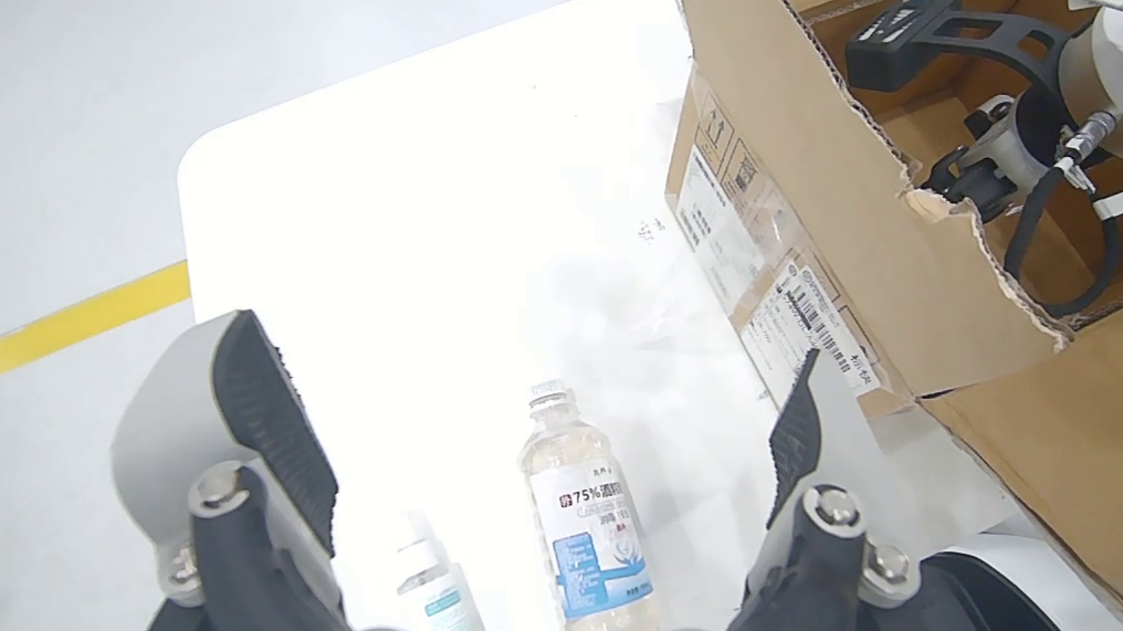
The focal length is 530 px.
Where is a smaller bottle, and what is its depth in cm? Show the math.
Location: (433, 592)
Endpoints: (404, 607), (466, 583)
Apparent size = √((466 - 404)² + (607 - 583)²) = 66 px
True size ≈ 4.4 cm
Depth = focal length · true size / apparent size = 530 · 4.4 / 66 = 35.3 cm
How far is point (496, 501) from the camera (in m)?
0.403
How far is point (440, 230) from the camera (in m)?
0.481
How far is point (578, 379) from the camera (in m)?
0.428
